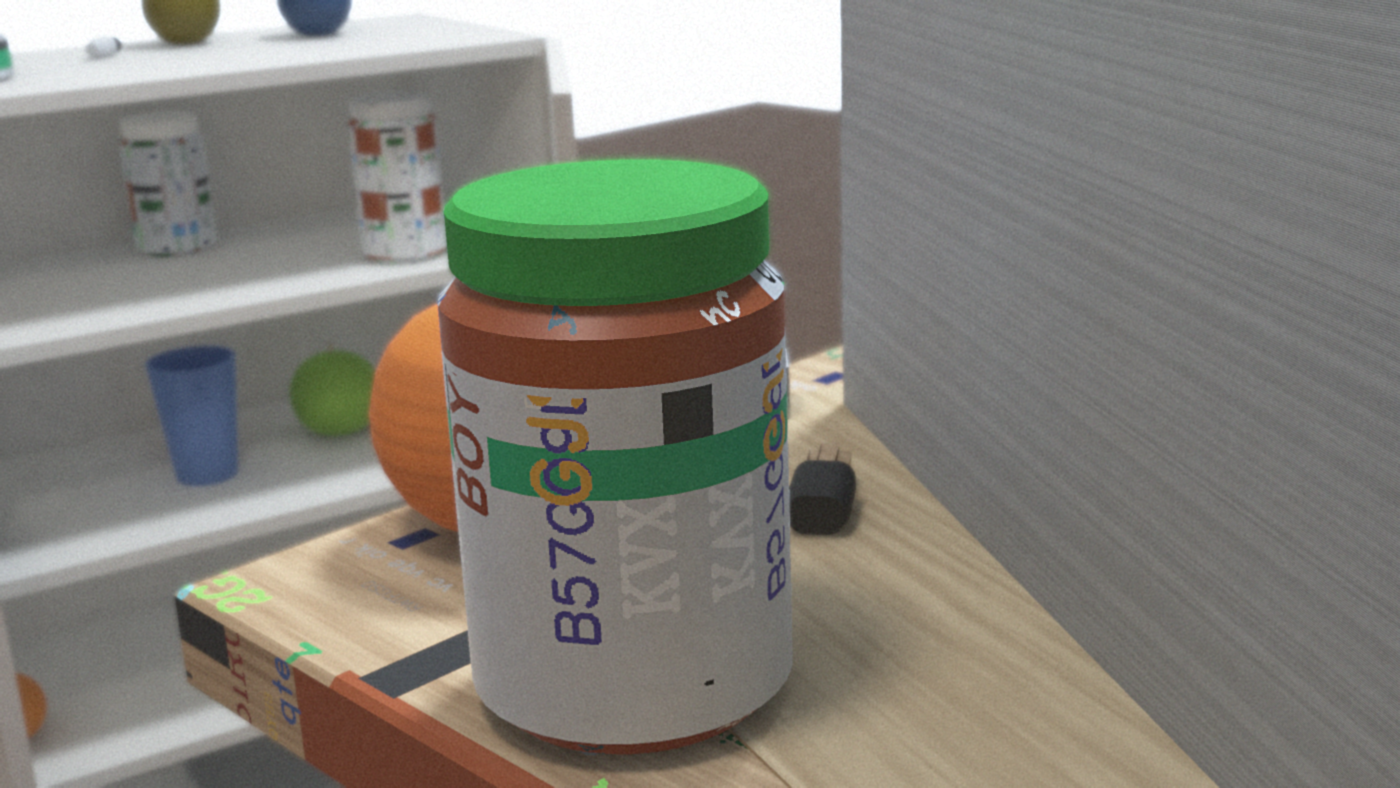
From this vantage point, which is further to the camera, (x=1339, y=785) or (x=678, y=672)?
(x=678, y=672)

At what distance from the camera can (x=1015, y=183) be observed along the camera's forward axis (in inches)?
14.66

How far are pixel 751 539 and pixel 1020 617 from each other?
0.294 ft

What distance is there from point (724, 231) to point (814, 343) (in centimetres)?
327.8

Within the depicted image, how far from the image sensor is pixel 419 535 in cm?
43.9

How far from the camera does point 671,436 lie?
30.4cm

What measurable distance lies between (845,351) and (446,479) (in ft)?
0.513

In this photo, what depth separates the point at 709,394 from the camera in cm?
30.5

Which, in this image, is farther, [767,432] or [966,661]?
[966,661]

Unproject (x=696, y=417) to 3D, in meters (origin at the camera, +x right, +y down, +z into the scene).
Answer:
(-0.001, 0.004, 0.305)

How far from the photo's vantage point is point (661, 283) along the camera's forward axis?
0.974 ft

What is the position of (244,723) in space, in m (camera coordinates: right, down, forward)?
(-0.386, 0.279, 1.396)

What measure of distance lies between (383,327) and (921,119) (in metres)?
1.298

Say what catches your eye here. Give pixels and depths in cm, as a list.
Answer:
- plug (822,491): 42.3 cm

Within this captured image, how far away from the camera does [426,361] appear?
0.405 meters

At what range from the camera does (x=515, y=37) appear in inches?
54.30

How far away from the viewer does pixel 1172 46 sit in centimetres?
29.8

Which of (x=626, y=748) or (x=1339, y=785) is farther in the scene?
(x=626, y=748)
